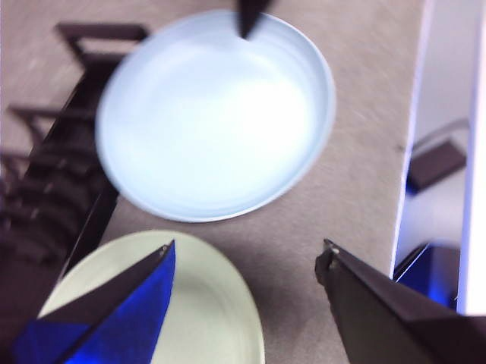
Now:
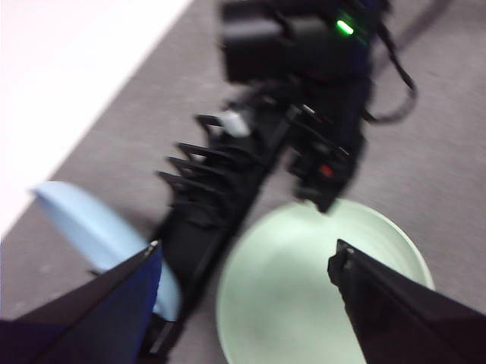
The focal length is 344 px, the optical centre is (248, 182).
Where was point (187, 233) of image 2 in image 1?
[14, 271]
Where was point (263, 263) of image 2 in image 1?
hidden
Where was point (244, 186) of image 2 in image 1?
[87, 199]
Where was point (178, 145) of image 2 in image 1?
out of view
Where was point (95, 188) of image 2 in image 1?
out of view
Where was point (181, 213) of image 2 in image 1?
[2, 244]
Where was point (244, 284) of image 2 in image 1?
hidden
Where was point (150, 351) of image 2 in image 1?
out of view
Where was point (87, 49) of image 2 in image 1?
out of view
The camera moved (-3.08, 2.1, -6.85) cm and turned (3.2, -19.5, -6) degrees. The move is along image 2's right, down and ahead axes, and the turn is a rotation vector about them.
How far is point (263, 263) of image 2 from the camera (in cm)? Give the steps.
In image 1: hidden, so can't triangulate
Depth ≈ 39.5 cm
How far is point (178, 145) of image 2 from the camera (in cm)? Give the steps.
In image 1: out of view, so can't triangulate
Depth ≈ 46.0 cm
